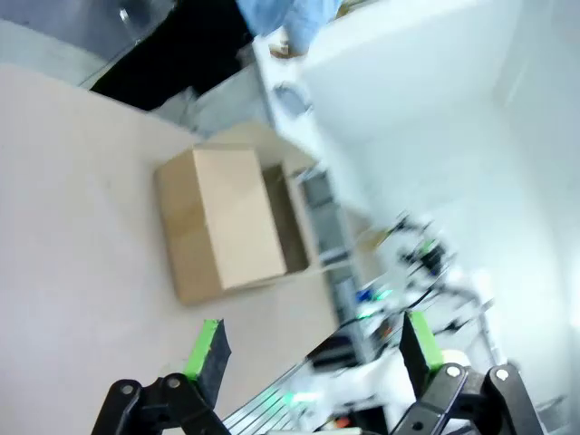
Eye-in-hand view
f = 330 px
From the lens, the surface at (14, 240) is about 290 mm away.
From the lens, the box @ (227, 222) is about 531 mm away.
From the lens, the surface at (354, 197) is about 2474 mm away.
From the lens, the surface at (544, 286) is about 2404 mm away.
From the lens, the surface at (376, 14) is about 1556 mm away.
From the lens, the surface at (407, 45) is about 1702 mm away.
